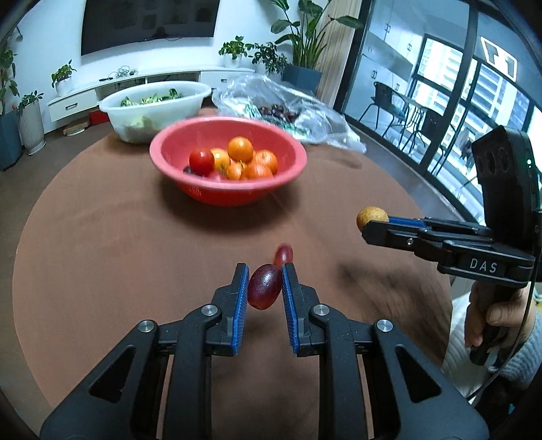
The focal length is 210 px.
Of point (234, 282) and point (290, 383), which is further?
point (290, 383)

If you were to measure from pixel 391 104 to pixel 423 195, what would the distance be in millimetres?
1375

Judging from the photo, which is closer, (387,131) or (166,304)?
(166,304)

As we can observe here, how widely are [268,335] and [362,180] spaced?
1.045 feet

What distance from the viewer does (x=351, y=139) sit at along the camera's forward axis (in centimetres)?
36.0

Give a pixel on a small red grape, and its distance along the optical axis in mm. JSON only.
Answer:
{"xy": [284, 256], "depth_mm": 194}

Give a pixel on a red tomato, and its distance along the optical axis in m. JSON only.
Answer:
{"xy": [202, 161], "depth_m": 0.231}

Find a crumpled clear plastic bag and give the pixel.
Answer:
[305, 112]

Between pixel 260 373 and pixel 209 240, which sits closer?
pixel 260 373

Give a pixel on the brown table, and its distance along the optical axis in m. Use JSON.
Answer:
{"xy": [102, 237], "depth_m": 0.181}

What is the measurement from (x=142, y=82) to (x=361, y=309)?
7.375ft

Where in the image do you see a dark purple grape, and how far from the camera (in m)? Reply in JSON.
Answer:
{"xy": [264, 288], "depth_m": 0.115}

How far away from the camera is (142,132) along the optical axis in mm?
296

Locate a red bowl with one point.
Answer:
(220,196)

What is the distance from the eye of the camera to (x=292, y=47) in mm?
1719

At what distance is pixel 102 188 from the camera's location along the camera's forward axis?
9.13 inches

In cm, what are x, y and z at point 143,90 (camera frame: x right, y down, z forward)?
(-29.3, -30.6, 37.5)

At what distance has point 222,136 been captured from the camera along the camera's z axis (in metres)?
0.32

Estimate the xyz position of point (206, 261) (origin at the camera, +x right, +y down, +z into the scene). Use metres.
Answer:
(-0.055, 0.042, 0.192)

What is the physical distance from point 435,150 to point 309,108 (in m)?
2.00

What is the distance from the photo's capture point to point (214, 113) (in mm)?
467

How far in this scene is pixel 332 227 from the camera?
25.3cm

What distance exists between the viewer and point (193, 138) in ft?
0.96
